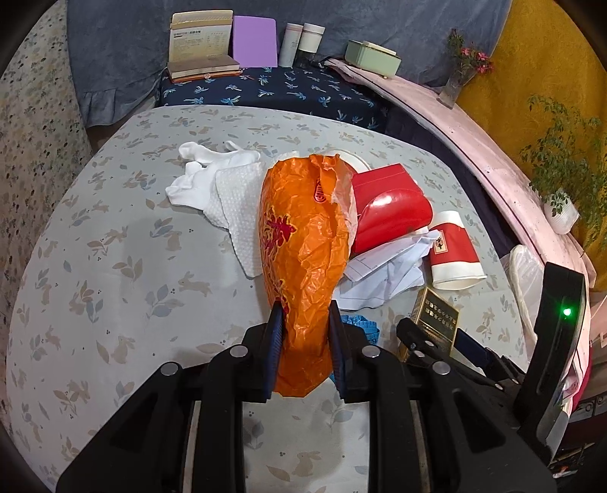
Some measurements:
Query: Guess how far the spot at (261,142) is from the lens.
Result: 0.303 m
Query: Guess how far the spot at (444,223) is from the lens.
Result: 0.229 m
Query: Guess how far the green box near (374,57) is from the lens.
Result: 0.621 m
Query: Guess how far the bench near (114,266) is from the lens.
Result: 0.158 m
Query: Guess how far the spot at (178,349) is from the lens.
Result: 0.142 m
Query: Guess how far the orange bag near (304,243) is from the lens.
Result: 0.108 m
